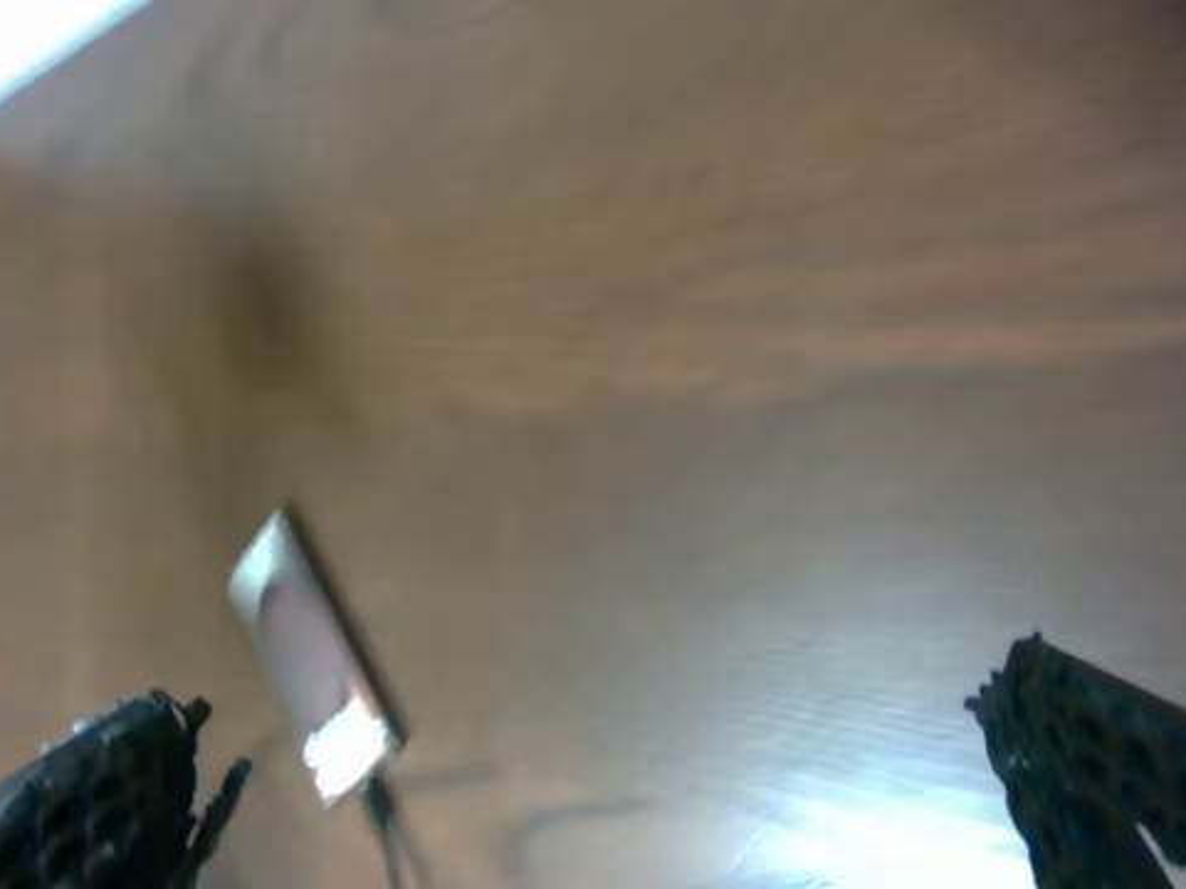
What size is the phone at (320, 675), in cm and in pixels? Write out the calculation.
Physical size ≈ 16.2 cm
Endpoints: (256, 537), (369, 779)
Size in the image = √((369 - 256)² + (779 - 537)²) = 267 px
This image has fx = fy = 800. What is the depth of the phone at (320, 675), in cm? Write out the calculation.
Distance from the camera = focal length × physical size / size in the image = 800 × 16.2 / 267 = 48.5 cm
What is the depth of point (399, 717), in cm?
44.4
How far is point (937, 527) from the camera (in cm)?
29.1
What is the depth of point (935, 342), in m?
0.292
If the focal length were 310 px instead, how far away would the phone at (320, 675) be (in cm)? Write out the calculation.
Distance from the camera = focal length × physical size / size in the image = 310 × 16.2 / 267 = 18.8 cm
